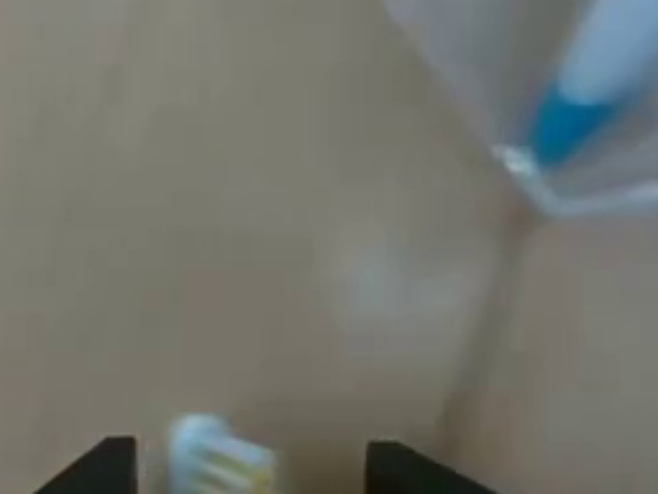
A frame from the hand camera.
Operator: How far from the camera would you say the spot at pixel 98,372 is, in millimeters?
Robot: About 110 mm.
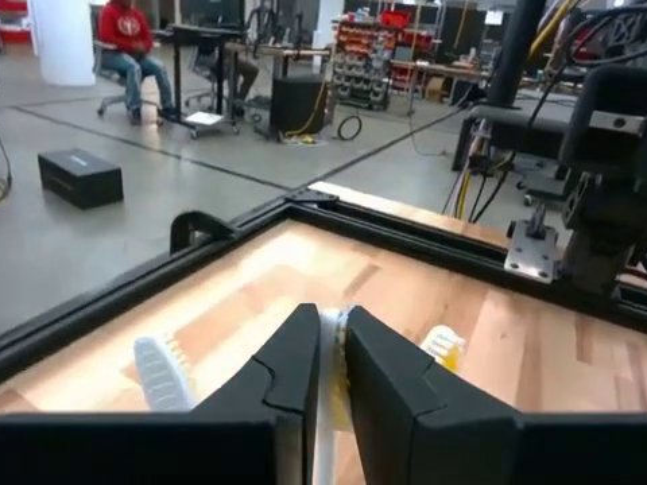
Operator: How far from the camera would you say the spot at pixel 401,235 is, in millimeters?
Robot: About 567 mm.
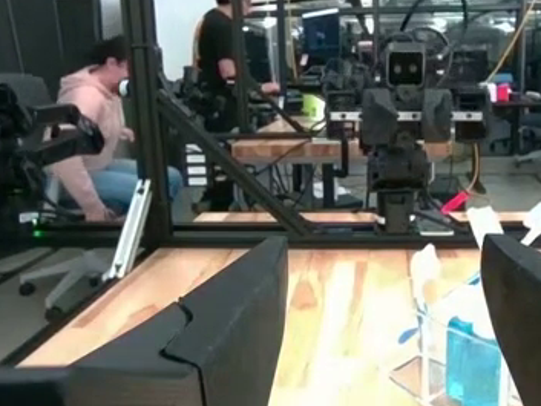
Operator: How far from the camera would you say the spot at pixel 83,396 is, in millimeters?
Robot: About 41 mm.
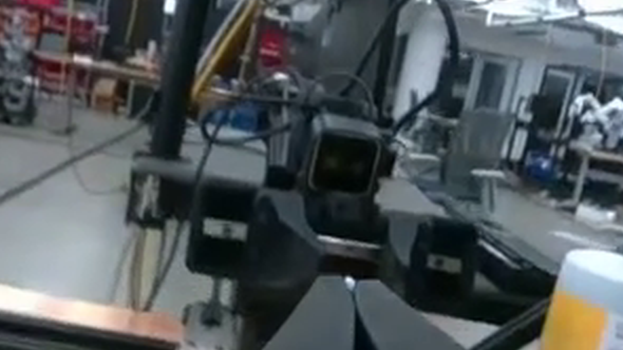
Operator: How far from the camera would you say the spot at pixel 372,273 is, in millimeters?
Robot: About 445 mm.
